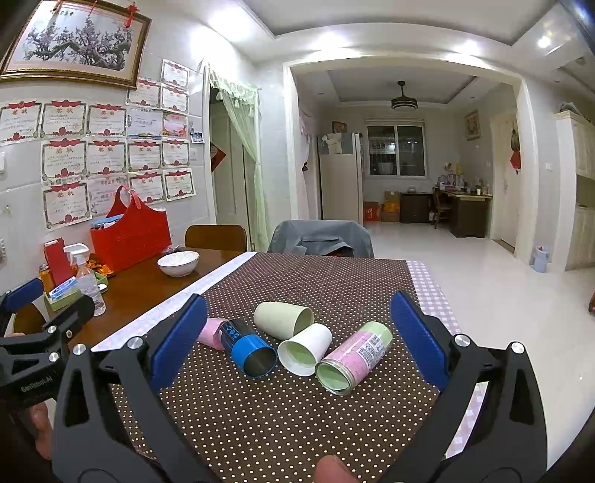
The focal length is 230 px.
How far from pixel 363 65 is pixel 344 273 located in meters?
2.57

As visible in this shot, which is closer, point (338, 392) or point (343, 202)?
point (338, 392)

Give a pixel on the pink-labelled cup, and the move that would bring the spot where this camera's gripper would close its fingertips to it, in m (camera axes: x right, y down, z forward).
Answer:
(355,357), offset (0.081, 0.145, 0.157)

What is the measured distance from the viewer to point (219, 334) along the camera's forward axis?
0.37 m

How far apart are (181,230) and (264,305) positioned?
1.25 m

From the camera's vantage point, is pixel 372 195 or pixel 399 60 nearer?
pixel 399 60

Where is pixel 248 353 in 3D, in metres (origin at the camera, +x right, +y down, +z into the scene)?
(-0.075, 0.186, 0.308)

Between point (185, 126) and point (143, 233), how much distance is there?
90.2 centimetres

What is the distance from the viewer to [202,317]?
103 millimetres

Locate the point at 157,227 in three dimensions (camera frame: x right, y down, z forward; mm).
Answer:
(-709, -18, 1000)

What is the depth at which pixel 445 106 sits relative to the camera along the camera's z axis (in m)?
3.51

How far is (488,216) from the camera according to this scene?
113.42 inches

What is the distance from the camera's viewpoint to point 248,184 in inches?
100.26

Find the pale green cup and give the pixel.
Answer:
(283, 320)

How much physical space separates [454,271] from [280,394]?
99.44 inches

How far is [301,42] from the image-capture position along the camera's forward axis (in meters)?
1.85

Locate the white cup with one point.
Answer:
(305, 349)

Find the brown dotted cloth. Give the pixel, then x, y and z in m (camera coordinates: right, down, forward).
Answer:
(298,427), at (-0.001, 0.266, 0.224)

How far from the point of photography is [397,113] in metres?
4.18

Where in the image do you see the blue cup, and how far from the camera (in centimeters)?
[247, 349], 31.4 centimeters

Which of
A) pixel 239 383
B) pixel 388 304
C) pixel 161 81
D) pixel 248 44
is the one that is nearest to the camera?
pixel 239 383

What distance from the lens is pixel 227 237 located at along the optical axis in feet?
3.94

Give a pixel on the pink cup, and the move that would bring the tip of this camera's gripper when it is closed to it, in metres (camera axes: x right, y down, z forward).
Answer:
(212, 333), offset (-0.161, 0.153, 0.245)
